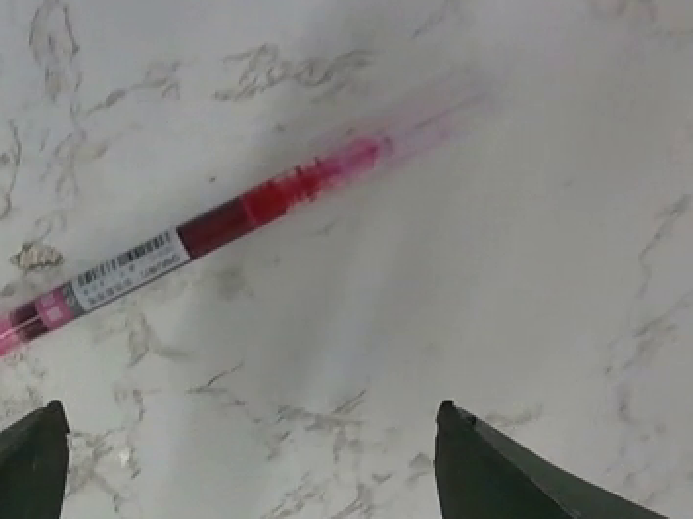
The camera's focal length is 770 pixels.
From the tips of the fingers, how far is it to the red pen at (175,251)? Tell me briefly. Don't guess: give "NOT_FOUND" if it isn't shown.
5.9 cm from the fingertips.
